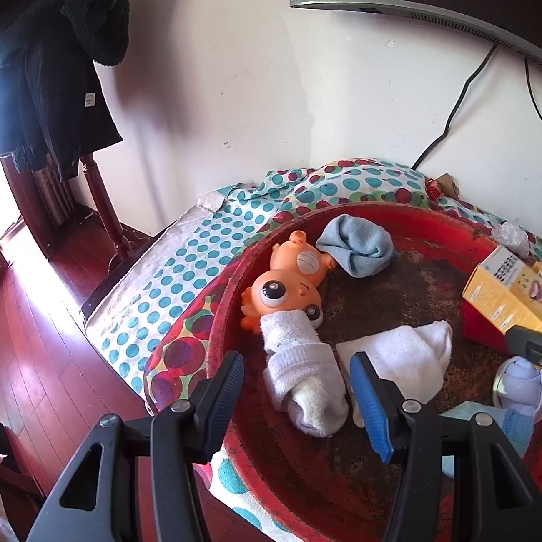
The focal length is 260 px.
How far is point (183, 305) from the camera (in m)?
0.394
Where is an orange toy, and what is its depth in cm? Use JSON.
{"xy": [275, 290], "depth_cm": 16.0}
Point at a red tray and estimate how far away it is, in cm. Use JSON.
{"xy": [331, 488], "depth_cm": 11.8}
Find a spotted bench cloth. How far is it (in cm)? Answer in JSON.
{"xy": [175, 365], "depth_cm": 17.2}
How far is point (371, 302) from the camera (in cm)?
21.7
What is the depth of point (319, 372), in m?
0.127
